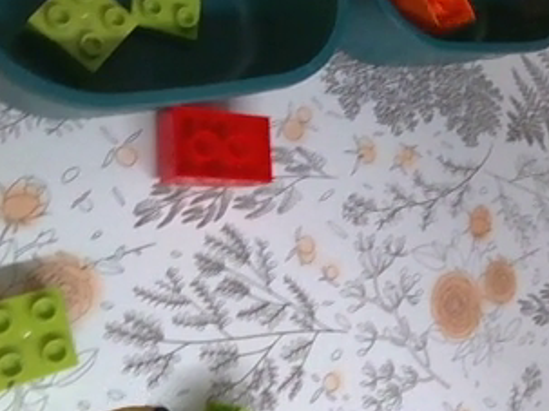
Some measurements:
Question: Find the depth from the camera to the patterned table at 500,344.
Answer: 41.9 cm

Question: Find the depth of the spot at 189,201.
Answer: 33.2 cm

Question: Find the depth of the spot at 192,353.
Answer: 32.2 cm

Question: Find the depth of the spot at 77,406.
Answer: 29.5 cm

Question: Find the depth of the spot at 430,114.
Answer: 41.8 cm

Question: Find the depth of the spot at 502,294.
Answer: 42.5 cm

